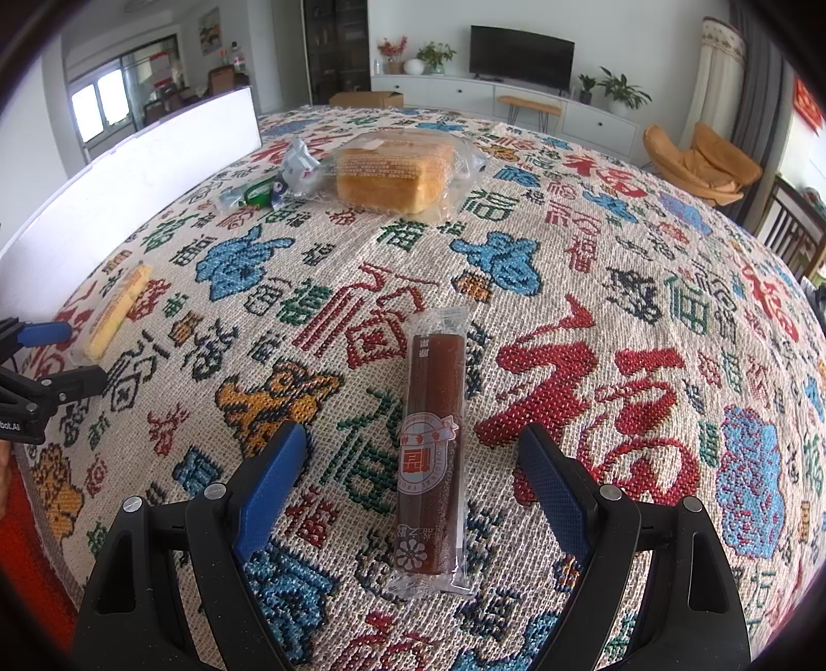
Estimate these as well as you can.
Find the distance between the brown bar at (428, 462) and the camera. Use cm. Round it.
Estimated at 10 centimetres.

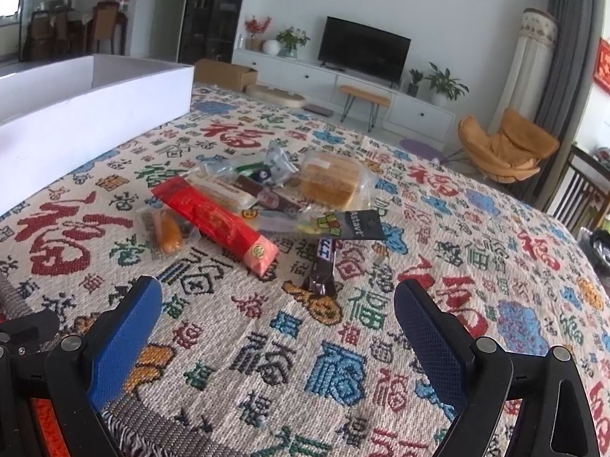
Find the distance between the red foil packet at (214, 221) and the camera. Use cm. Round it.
Estimated at 27 centimetres.

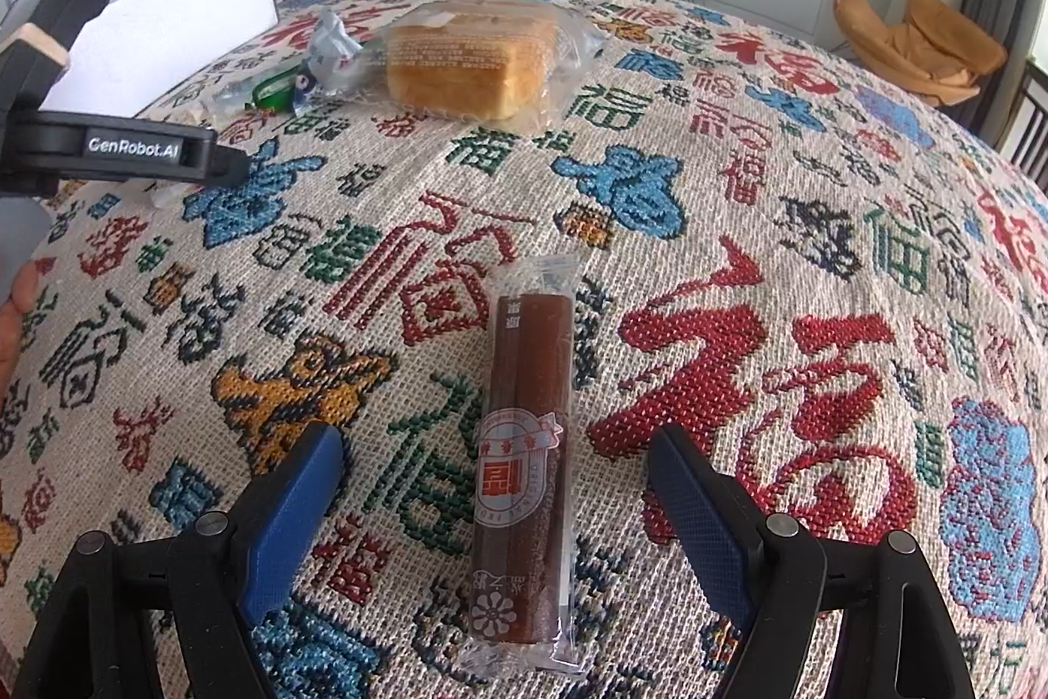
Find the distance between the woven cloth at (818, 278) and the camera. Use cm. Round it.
Estimated at 15 centimetres.

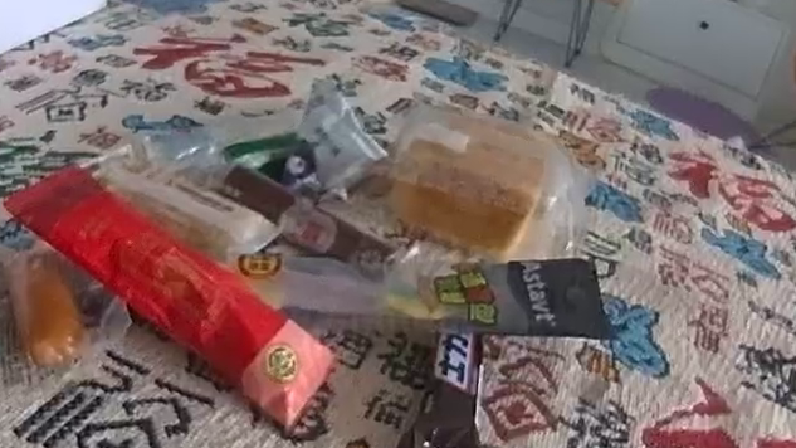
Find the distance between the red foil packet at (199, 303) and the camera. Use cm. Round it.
Estimated at 27 centimetres.

